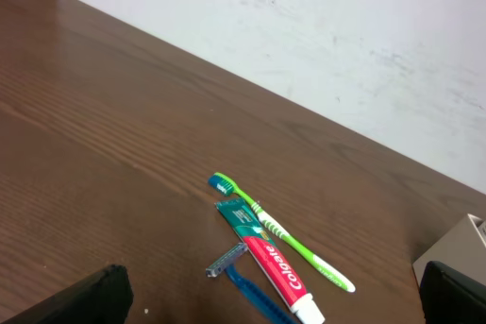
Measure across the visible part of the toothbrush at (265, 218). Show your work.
Actual size ≈ 18.4 cm
Edge pixels: (213, 176), (355, 289)
Size in the image = √((355 − 213)² + (289 − 176)²) = 181 px
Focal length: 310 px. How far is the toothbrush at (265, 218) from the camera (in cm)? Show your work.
Distance from the camera = focal length × actual size ÷ size in the image = 310 × 18.4 ÷ 181 = 31.5 cm
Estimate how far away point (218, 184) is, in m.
0.33
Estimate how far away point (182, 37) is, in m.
0.58
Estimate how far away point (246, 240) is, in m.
0.28
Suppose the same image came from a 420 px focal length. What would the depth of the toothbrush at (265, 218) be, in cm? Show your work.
Distance from the camera = focal length × actual size ÷ size in the image = 420 × 18.4 ÷ 181 = 42.7 cm
